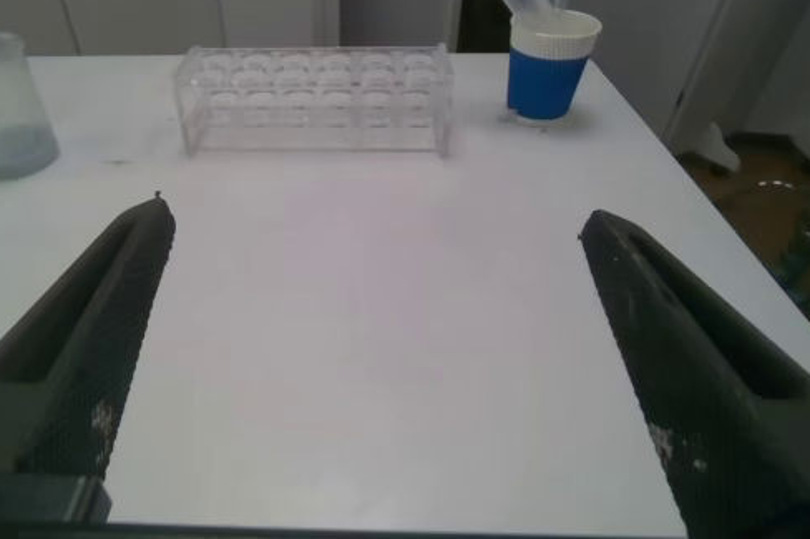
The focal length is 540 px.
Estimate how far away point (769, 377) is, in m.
0.078
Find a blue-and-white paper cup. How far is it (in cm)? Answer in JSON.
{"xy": [548, 55], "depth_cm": 47.0}
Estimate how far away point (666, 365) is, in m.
0.090
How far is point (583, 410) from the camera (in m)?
0.288
